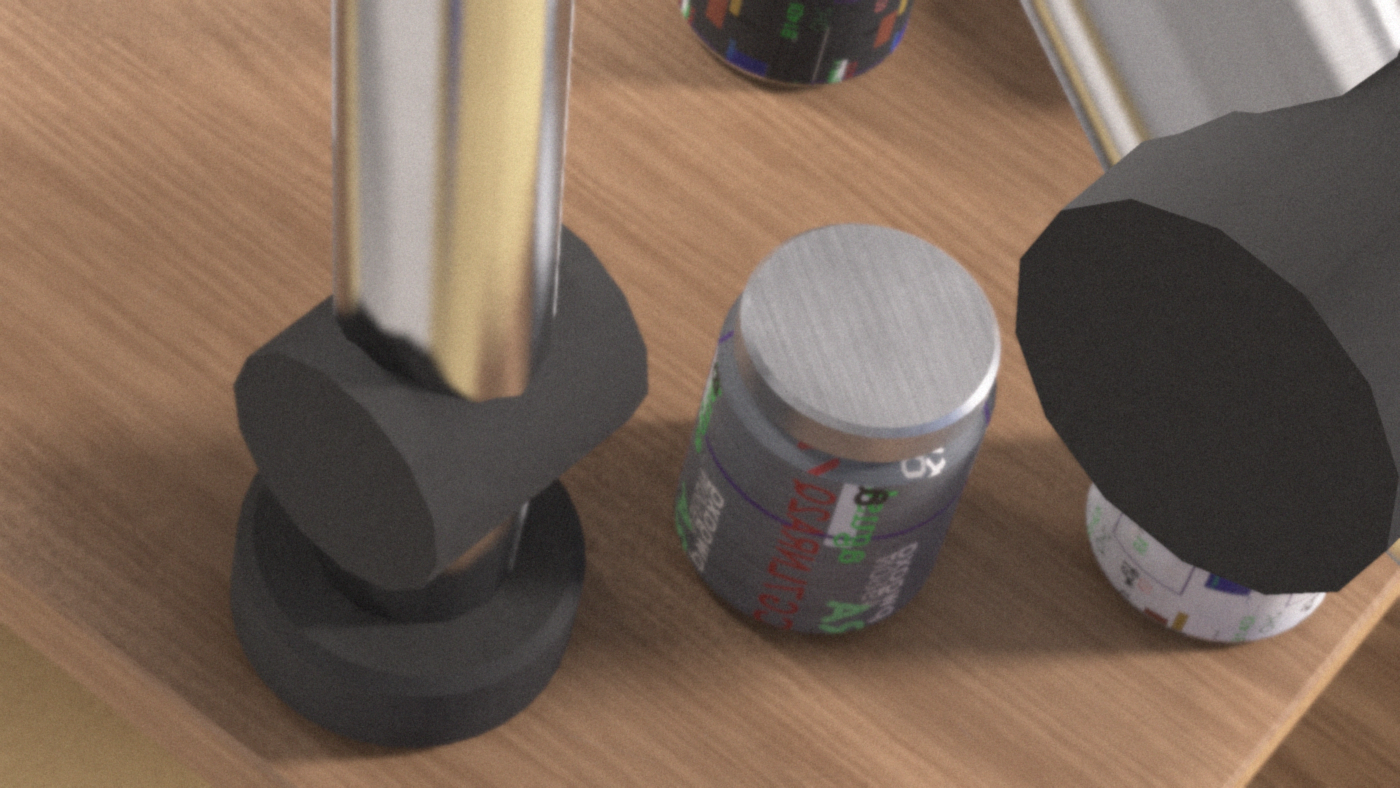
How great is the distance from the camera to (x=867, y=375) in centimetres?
104.3

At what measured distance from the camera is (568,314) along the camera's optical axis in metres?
0.99

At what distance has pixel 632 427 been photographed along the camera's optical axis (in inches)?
45.05

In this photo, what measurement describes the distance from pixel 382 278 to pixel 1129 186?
37.9cm

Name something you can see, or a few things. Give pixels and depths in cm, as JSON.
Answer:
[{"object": "jar", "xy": [837, 427], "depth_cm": 103.4}]

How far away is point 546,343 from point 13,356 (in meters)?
0.21

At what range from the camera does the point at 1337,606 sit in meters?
1.15

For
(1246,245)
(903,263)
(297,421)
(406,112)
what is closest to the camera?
(1246,245)

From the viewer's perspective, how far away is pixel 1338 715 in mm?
2023

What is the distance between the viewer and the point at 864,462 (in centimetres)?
104.6

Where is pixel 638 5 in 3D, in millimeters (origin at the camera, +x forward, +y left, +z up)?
(1237, 19, 120)

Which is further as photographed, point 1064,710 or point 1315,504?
point 1064,710

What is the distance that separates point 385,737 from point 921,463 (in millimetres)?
160

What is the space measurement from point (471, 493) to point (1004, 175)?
29.9cm

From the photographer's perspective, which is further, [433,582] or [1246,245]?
[433,582]

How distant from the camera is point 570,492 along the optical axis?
1128mm

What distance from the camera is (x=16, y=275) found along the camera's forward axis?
3.739ft

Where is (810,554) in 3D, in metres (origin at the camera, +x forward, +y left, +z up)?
(1.075, -0.030, -0.043)
